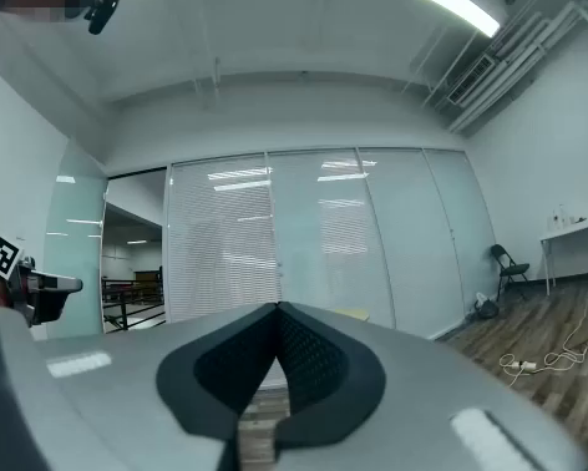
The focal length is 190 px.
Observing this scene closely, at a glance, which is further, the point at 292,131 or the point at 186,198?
the point at 292,131

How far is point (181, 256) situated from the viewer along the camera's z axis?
1.772 m

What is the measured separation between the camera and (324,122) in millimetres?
2204

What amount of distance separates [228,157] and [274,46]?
1492mm

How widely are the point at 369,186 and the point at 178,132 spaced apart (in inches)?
98.79

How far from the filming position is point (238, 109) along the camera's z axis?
2093 millimetres

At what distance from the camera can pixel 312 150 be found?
6.964ft

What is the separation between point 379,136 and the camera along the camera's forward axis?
2.278 meters

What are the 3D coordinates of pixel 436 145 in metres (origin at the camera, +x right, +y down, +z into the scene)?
(2.302, -1.353, 2.421)

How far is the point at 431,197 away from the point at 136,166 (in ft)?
12.773

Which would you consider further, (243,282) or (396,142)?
(396,142)

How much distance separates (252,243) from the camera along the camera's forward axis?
6.189ft

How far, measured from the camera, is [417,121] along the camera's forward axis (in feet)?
8.086

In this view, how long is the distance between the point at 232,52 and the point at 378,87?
7.706 feet

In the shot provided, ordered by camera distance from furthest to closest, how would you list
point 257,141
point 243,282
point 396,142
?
1. point 396,142
2. point 257,141
3. point 243,282

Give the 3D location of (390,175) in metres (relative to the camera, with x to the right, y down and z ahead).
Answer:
(1.255, -0.748, 2.223)

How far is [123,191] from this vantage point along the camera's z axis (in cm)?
186.5

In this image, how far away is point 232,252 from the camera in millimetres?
1850

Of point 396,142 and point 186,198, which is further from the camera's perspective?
point 396,142

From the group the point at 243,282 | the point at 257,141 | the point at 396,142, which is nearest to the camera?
the point at 243,282

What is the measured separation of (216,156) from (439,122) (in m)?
3.705

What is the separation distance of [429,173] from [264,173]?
2.302 meters

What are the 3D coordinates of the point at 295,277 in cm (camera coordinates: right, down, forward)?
(2.1, 41.9, 188.7)
